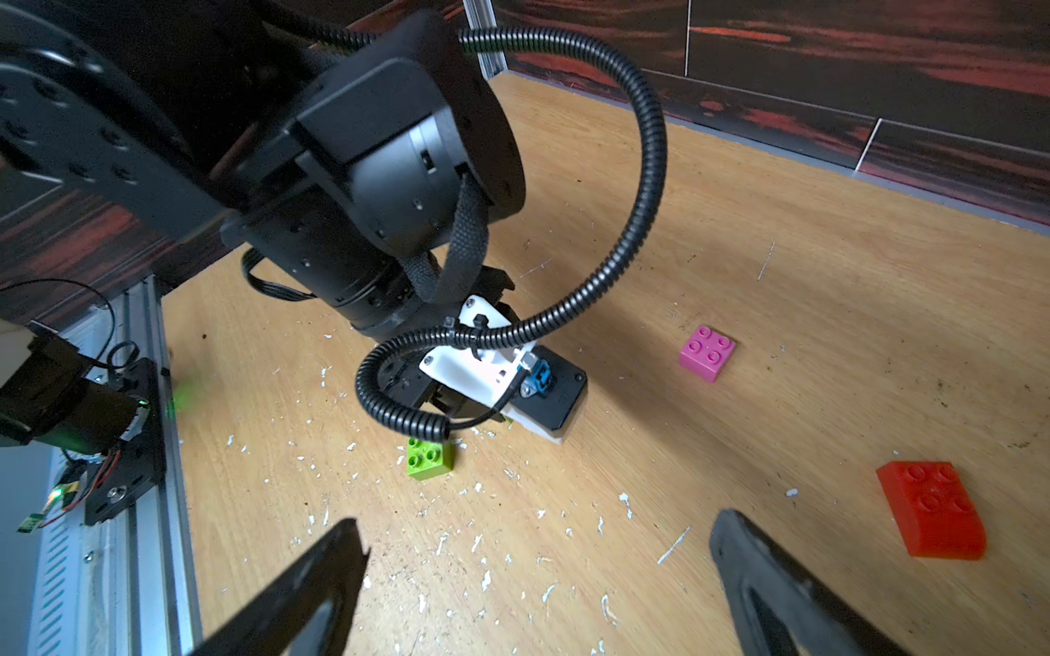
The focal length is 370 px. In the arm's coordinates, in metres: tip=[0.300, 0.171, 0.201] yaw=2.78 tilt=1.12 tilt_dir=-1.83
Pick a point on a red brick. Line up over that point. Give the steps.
Red brick: pixel (931, 509)
Spot straight below the gripper: (590, 590)
Gap right in the picture ≈ 0.201 m
Gap up in the picture ≈ 0.034 m
Picture right, in the arm's axes = (cos(yaw), sin(yaw)) = (cos(2.78), sin(2.78)) = (-0.935, 0.354)
Picture up, in the arm's axes = (-sin(yaw), cos(yaw)) = (-0.354, -0.935)
Move = gap right · picture right + gap up · picture up = 0.201 · (-0.935, 0.354) + 0.034 · (-0.354, -0.935) = (-0.200, 0.039) m
New position = tip + move = (0.300, 0.171) + (-0.200, 0.039) = (0.100, 0.210) m
Length of the move = √((-0.200)² + 0.039²) = 0.204 m
Lined up before the move (within 0.02 m)? 0.204 ≥ 0.02, so no
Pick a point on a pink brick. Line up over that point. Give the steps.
Pink brick: pixel (706, 352)
Spot straight below the gripper: (590, 590)
Gap right in the picture ≈ 0.109 m
Gap up in the picture ≈ 0.148 m
Picture right, in the arm's axes = (cos(yaw), sin(yaw)) = (cos(2.78), sin(2.78)) = (-0.935, 0.354)
Picture up, in the arm's axes = (-sin(yaw), cos(yaw)) = (-0.354, -0.935)
Move = gap right · picture right + gap up · picture up = 0.109 · (-0.935, 0.354) + 0.148 · (-0.354, -0.935) = (-0.154, -0.100) m
New position = tip + move = (0.300, 0.171) + (-0.154, -0.100) = (0.146, 0.071) m
Length of the move = √((-0.154)² + (-0.100)²) = 0.184 m
Lined up before the move (within 0.02 m)? 0.184 ≥ 0.02, so no
